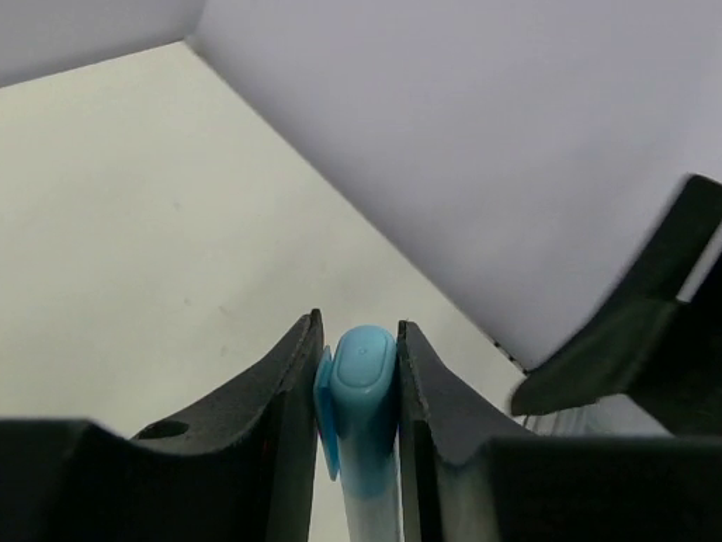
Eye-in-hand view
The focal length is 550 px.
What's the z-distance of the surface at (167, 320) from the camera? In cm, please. 53.8 cm from the camera.
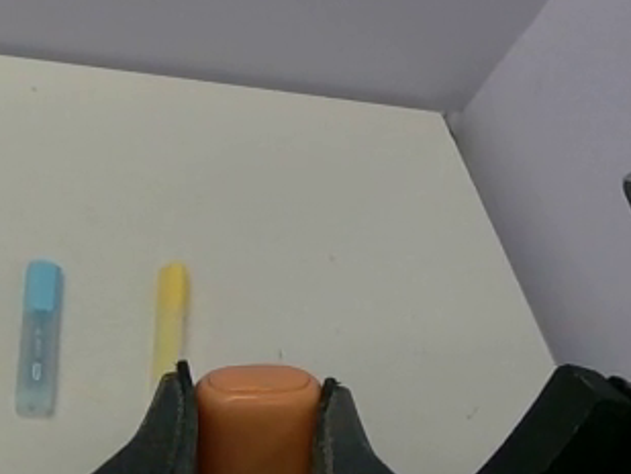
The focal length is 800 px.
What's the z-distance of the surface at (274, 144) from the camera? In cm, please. 77.4 cm from the camera.
